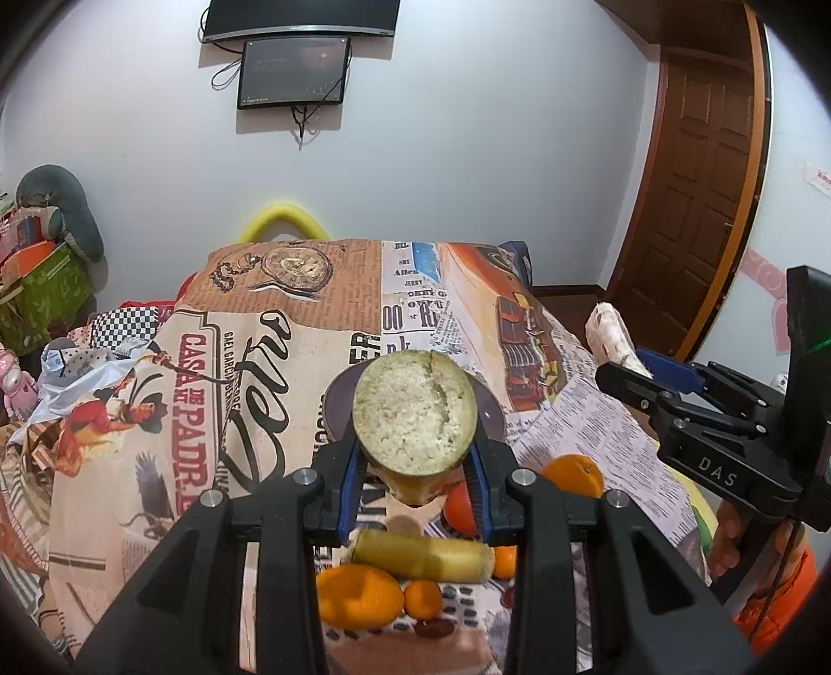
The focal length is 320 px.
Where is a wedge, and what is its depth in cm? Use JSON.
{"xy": [611, 333], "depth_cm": 16.5}
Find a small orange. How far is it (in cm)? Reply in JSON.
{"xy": [424, 600], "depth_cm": 16.4}
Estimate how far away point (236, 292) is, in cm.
43.5
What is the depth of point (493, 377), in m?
0.404
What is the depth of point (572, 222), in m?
1.686
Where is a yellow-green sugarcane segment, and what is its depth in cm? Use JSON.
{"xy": [414, 413], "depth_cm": 8.9}
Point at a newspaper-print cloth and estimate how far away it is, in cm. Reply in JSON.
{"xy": [291, 333], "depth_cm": 41.5}
